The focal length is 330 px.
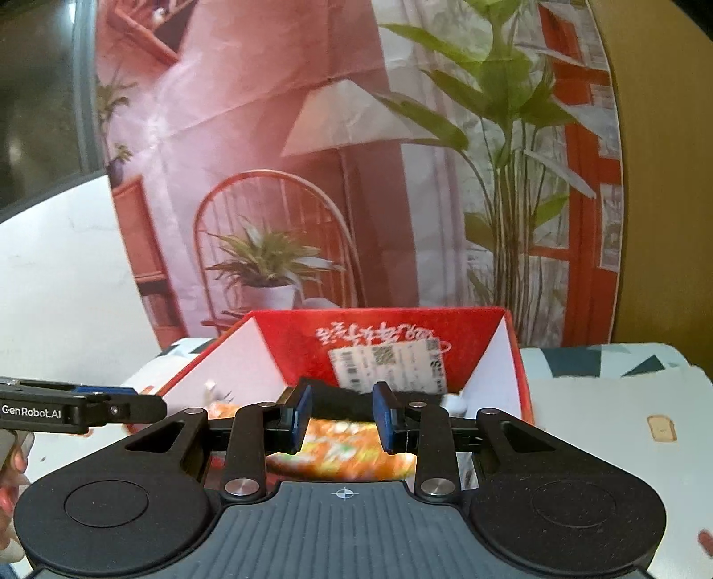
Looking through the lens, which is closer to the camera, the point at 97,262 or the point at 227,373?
the point at 227,373

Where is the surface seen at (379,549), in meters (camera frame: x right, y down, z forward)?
(0.006, 0.037, 0.042)

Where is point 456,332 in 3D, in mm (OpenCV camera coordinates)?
(119, 21, 335)

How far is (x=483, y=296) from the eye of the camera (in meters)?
0.57

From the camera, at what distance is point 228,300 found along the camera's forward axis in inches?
31.46

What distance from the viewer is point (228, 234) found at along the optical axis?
70.8 cm

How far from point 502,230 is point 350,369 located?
13.72 inches

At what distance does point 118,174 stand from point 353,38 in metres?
0.75

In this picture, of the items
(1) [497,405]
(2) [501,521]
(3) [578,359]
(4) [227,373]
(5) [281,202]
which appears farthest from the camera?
(5) [281,202]

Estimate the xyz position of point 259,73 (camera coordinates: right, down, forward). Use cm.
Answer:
(-16.2, -46.2, 51.3)

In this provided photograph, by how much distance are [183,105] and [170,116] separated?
5.2cm

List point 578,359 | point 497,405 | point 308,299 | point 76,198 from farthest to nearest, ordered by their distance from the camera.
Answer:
point 76,198, point 308,299, point 578,359, point 497,405

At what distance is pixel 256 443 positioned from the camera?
0.07 metres

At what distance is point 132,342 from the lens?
110.6cm

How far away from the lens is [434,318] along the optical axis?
1.108 feet

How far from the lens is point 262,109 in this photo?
0.55 metres

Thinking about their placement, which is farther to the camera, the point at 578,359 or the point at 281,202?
the point at 281,202

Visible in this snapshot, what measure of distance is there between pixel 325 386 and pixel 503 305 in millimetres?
370

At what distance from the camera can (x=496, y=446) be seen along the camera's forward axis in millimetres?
68

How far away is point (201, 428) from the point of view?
78 mm

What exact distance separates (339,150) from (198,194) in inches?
14.20

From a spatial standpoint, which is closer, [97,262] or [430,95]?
[430,95]

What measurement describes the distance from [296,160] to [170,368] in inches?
18.30
